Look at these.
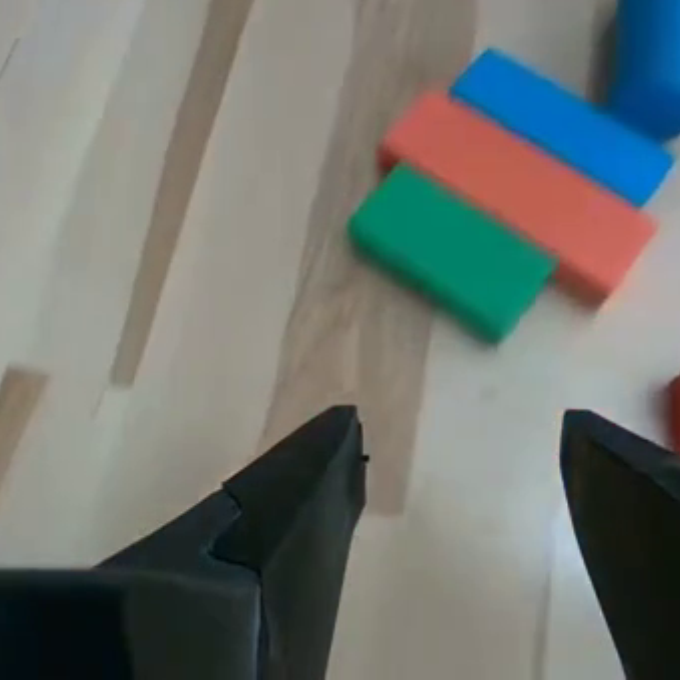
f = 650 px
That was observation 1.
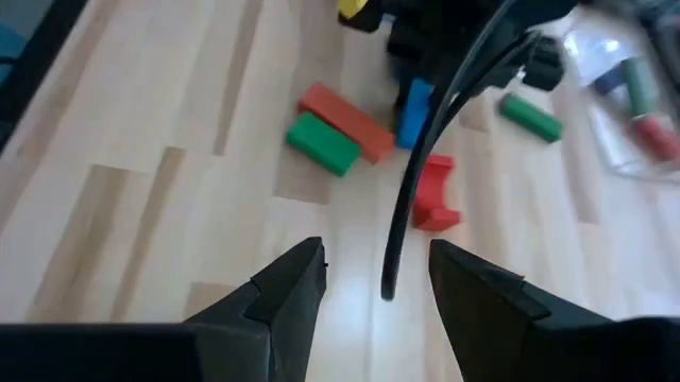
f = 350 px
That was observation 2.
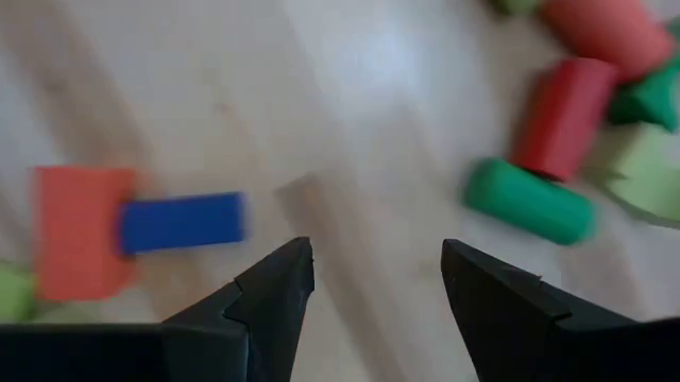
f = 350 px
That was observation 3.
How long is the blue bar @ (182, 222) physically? around 5.8 cm
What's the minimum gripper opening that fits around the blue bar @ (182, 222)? around 2.4 cm
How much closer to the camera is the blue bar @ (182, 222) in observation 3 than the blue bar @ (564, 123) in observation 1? 4.8 cm
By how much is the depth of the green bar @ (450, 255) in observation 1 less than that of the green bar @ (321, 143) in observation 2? 9.2 cm
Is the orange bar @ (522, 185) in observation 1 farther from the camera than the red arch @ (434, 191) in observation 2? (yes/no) no
